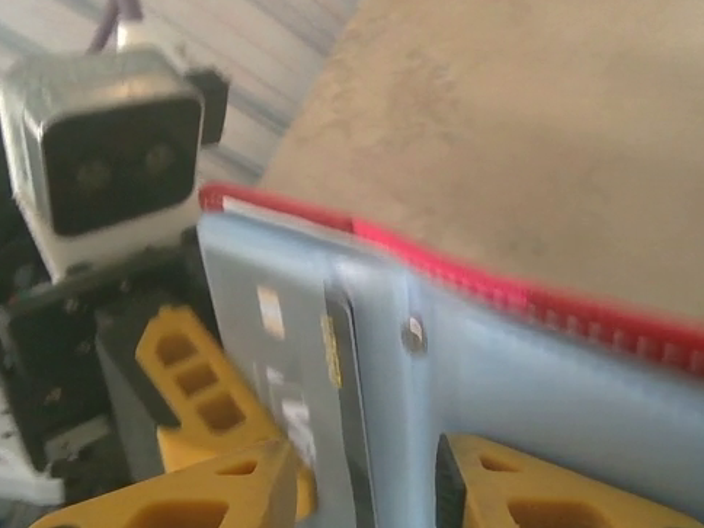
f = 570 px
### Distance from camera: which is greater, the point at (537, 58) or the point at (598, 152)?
the point at (537, 58)

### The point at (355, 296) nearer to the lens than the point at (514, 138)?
yes

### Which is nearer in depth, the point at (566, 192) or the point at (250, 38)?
the point at (566, 192)

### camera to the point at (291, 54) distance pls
71.4 centimetres

